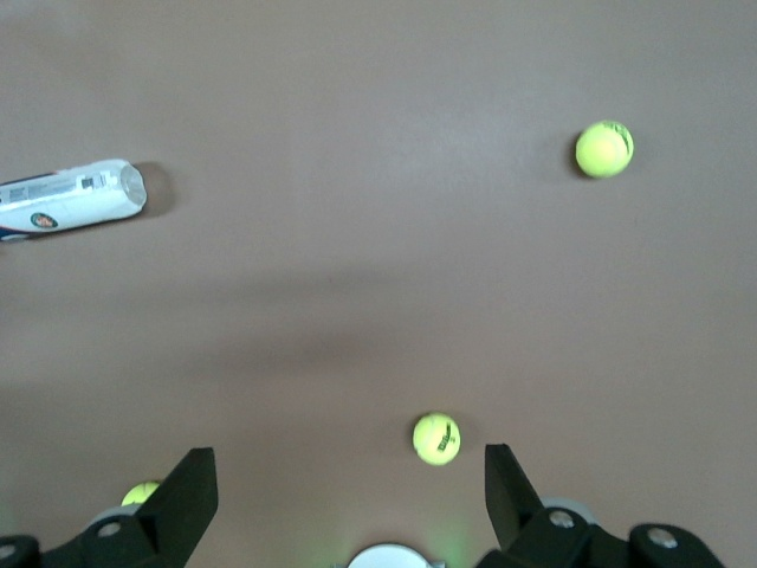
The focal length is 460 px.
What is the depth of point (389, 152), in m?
0.625
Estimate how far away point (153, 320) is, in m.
0.683
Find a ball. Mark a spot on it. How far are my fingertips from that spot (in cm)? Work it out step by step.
Where the fingertips would meet: at (351, 452), depth ~ 16.4 cm
Ball: at (606, 142), depth ~ 56.0 cm
Ahead = object depth - fingertip depth = 56.0 - 16.4 = 39.6 cm
Right of the fingertips ~ 28.8 cm
Down from the fingertips ~ -23.6 cm
Total distance = sqrt(ahead**2 + right**2 + down**2) = sqrt(39.6**2 + 28.8**2 + (-23.6)**2) = 54.4 cm
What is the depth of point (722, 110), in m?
0.599
